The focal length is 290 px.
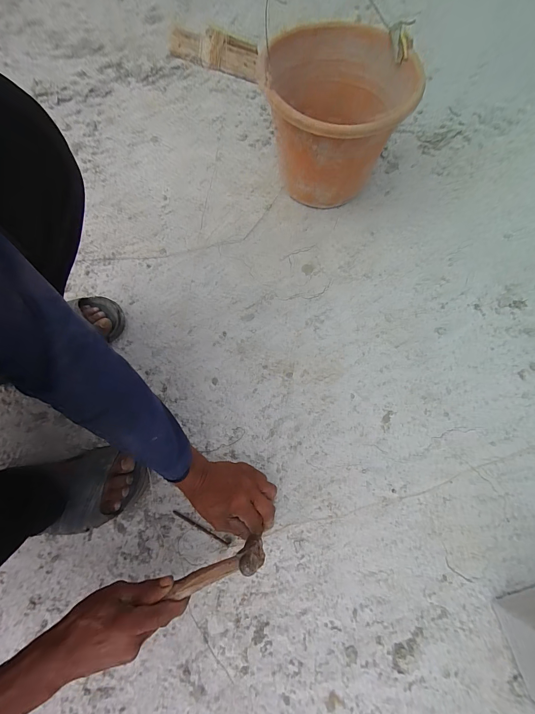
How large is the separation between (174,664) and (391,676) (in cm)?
28.3

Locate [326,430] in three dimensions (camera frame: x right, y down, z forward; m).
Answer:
(0.097, 0.120, 0.478)

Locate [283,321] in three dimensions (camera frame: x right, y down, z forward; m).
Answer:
(0.029, -0.067, 0.553)

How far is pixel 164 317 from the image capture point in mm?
566

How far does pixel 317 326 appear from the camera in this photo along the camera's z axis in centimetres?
54.8

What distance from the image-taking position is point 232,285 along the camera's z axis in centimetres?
58.8

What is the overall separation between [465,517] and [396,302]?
1.207 feet

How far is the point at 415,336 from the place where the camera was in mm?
529

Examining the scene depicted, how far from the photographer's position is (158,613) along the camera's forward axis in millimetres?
327

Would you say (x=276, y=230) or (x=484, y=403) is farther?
(x=276, y=230)

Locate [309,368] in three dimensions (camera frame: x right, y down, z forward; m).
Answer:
(0.073, 0.020, 0.512)

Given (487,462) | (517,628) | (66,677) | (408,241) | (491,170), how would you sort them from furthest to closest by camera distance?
(491,170) > (408,241) > (487,462) > (517,628) > (66,677)

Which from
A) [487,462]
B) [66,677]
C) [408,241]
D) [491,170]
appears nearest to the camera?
[66,677]

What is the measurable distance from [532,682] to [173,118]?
49.49 inches

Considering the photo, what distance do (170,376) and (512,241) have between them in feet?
2.413

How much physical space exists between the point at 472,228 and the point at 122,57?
1.086 m

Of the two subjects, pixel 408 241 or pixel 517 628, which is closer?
pixel 517 628

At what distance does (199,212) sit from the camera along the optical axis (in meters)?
0.653

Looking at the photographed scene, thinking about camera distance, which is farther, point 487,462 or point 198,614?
point 487,462

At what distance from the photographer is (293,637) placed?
0.394m

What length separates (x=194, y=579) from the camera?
348 mm

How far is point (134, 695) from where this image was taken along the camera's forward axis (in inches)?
14.95

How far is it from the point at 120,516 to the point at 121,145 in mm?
844
